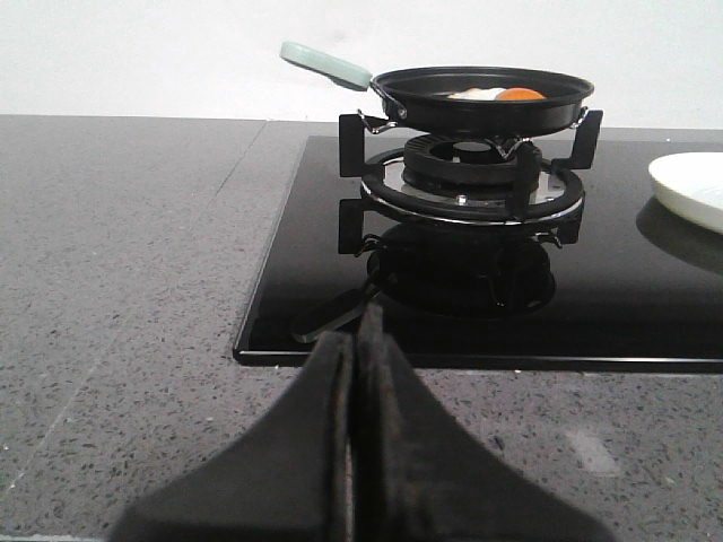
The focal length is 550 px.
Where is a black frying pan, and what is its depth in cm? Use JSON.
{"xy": [418, 102], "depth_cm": 37.4}
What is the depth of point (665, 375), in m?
0.246
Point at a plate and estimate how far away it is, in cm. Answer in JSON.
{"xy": [689, 177], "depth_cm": 46.6}
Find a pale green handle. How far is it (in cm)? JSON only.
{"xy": [345, 73], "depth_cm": 36.9}
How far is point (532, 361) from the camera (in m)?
0.250
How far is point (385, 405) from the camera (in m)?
0.087
